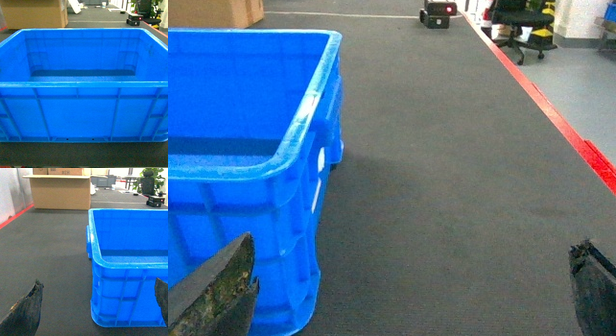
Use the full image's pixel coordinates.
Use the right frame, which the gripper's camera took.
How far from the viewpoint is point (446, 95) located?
0.786m

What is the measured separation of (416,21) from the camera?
138.5cm

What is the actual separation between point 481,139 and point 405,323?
0.370 meters

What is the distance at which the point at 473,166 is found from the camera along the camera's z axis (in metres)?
0.552

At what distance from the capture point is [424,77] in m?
0.880

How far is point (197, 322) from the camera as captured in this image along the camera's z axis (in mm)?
73

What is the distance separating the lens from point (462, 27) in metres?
1.332

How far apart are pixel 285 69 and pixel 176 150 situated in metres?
0.195

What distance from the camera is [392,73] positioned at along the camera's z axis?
891 mm

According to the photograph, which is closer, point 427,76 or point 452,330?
point 452,330

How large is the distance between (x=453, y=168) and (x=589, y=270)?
451 millimetres

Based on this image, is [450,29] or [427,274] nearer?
[427,274]

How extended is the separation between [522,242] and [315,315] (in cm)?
23.0

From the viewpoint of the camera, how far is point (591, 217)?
46.4 centimetres

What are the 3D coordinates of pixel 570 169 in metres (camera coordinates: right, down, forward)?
(0.256, 0.002, 0.555)

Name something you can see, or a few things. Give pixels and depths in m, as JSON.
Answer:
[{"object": "mat", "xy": [448, 167], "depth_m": 0.546}]

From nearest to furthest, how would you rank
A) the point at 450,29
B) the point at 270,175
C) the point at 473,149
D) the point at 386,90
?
the point at 270,175 < the point at 473,149 < the point at 386,90 < the point at 450,29

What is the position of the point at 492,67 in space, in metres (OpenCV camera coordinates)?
(0.251, -0.251, 0.952)
